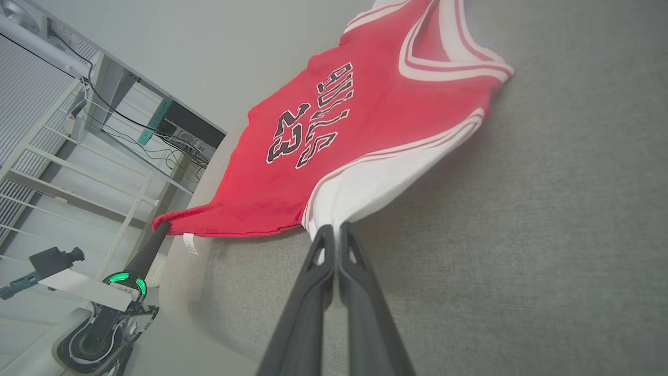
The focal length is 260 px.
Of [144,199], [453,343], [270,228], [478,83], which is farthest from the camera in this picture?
[144,199]

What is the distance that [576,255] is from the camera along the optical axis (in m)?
0.109

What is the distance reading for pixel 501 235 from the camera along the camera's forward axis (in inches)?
5.22

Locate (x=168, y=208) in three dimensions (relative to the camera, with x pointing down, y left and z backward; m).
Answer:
(0.170, 1.292, -1.999)

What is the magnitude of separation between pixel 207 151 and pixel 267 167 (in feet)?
4.523

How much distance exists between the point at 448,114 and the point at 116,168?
2.471m

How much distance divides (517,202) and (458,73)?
102 mm

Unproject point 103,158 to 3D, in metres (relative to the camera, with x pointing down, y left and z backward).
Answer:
(-0.208, 1.718, -1.870)

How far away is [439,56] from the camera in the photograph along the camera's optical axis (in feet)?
0.678

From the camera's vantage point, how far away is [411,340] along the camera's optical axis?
5.62 inches

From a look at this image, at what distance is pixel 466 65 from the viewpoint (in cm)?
18.3

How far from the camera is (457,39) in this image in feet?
0.685

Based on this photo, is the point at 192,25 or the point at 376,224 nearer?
the point at 376,224

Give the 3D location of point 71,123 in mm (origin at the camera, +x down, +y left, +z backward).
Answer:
(-304, 1265, -1192)

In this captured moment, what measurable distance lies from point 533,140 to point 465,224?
0.060m

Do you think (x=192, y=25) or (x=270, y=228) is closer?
(x=270, y=228)

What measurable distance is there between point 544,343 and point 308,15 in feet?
2.607

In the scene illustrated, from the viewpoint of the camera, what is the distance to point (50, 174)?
1.676 meters

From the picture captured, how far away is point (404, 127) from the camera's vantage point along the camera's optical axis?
192 millimetres

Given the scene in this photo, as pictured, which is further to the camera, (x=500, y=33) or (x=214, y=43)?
(x=214, y=43)

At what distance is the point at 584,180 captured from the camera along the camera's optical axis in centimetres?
11.7

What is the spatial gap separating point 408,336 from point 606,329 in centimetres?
8.6

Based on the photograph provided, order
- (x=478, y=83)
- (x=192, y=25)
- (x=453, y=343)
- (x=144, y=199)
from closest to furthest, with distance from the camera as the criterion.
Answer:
(x=453, y=343) < (x=478, y=83) < (x=192, y=25) < (x=144, y=199)
